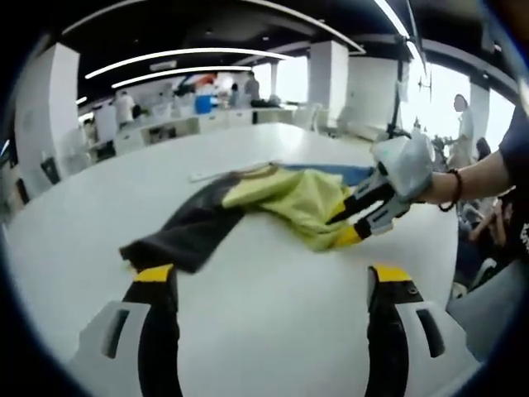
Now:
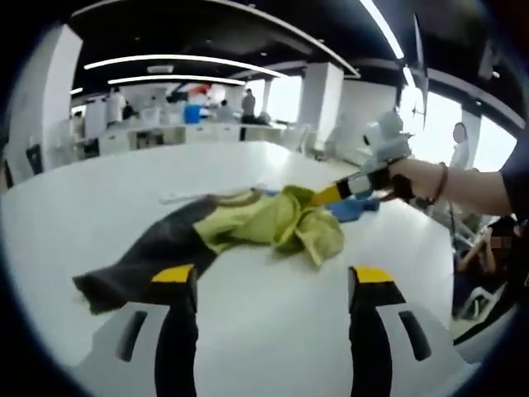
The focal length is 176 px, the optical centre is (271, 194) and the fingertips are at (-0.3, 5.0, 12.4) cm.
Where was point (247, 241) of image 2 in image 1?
[269, 208]
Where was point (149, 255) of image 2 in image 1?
[188, 221]
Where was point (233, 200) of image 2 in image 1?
[254, 173]
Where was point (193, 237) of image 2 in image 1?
[222, 206]
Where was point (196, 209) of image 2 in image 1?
[222, 184]
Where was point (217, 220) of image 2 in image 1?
[242, 191]
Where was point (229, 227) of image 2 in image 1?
[253, 196]
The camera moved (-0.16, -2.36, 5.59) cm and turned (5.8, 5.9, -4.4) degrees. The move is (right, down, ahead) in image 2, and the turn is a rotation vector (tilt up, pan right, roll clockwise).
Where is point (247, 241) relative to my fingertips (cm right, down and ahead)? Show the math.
Same point in image 1: (269, 208)
Lens distortion: too large to triangulate
Depth: about 27.8 cm
Right of the camera: about -3.8 cm
Down from the camera: about 7.7 cm
Offset = (right, down, depth) - fingertips = (-3.8, 7.7, 27.8) - (-0.3, 5.0, 12.4) = (-3.5, 2.7, 15.4) cm
Between the fingers? no
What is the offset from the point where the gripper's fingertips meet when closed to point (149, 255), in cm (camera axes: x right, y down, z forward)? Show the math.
Same point in image 1: (188, 221)
Lens distortion: too large to triangulate
Depth: about 19.3 cm
Right of the camera: about -17.1 cm
Down from the camera: about 8.5 cm
Offset = (right, down, depth) - fingertips = (-17.1, 8.5, 19.3) - (-0.3, 5.0, 12.4) = (-16.8, 3.5, 6.9) cm
Between the fingers? no
